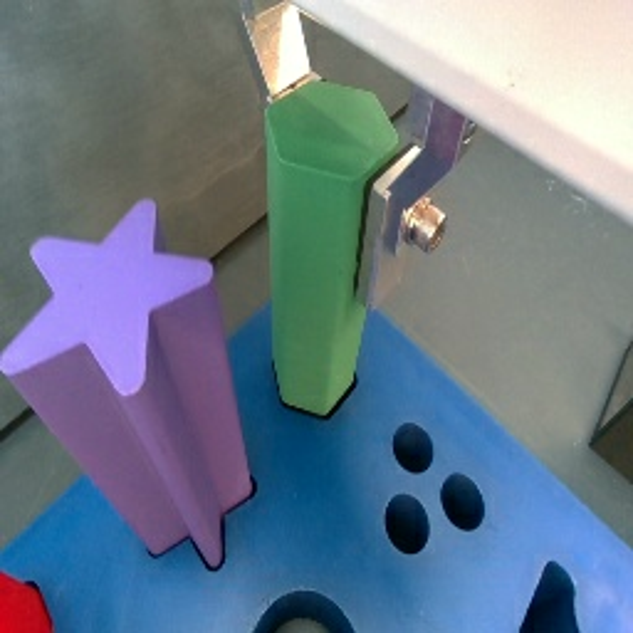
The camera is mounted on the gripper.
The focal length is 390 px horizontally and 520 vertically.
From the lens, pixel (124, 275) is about 8.7 cm away.
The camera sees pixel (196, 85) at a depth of 28.1 cm.
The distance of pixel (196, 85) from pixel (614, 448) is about 32.4 cm.
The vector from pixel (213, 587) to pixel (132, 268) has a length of 10.5 cm.
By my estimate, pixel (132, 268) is 8.8 cm from the camera.
